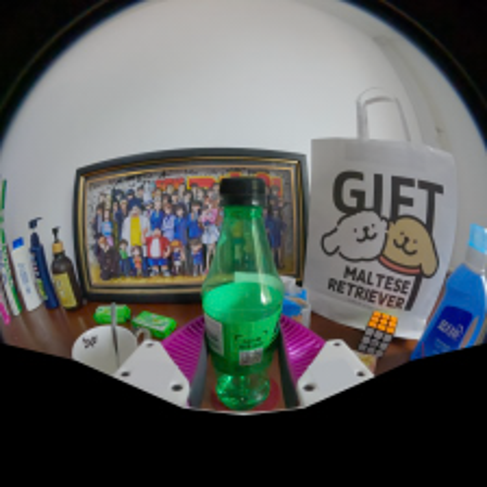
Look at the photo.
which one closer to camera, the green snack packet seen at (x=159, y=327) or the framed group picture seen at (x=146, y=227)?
The green snack packet
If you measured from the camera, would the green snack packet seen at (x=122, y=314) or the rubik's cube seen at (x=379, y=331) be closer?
The rubik's cube
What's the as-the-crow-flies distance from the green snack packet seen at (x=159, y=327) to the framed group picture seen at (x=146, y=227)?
About 0.223 m
